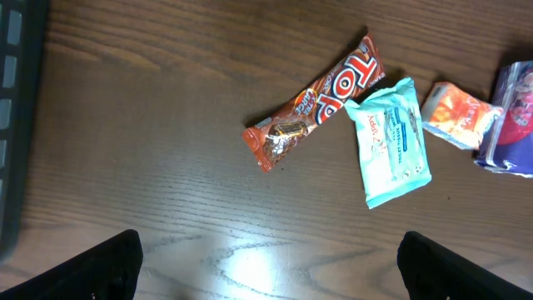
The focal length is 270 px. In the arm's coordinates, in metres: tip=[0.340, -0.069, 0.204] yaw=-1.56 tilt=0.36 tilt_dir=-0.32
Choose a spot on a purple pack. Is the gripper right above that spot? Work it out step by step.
Purple pack: at (504, 157)
Going straight down, the gripper lands at: (245, 158)
Offset right in the image ≈ 0.269 m
Offset up in the image ≈ 0.007 m
Image right, in the arm's axes = (cos(yaw), sin(yaw)) = (cos(-1.56), sin(-1.56)) = (0.011, -1.000)
Image up, in the arm's axes = (-sin(yaw), cos(yaw)) = (1.000, 0.011)
Move = offset right × image right + offset up × image up = 0.269 × (0.011, -1.000) + 0.007 × (1.000, 0.011) = (0.010, -0.269) m
Target = tip + move = (0.340, -0.069) + (0.010, -0.269) = (0.350, -0.338) m
Length of the move = √(0.010² + (-0.269)²) = 0.269 m
Lined up (within 0.02 m)? 0.269 ≥ 0.02, so no
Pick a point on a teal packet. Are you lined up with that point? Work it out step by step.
Teal packet: at (386, 117)
Going straight down, the gripper lands at: (245, 158)
Offset right in the image ≈ 0.145 m
Offset up in the image ≈ 0.047 m
Image right, in the arm's axes = (cos(yaw), sin(yaw)) = (cos(-1.56), sin(-1.56)) = (0.011, -1.000)
Image up, in the arm's axes = (-sin(yaw), cos(yaw)) = (1.000, 0.011)
Move = offset right × image right + offset up × image up = 0.145 × (0.011, -1.000) + 0.047 × (1.000, 0.011) = (0.049, -0.144) m
Target = tip + move = (0.340, -0.069) + (0.049, -0.144) = (0.389, -0.213) m
Length of the move = √(0.049² + (-0.144)²) = 0.152 m
Lined up (within 0.02 m)? 0.152 ≥ 0.02, so no
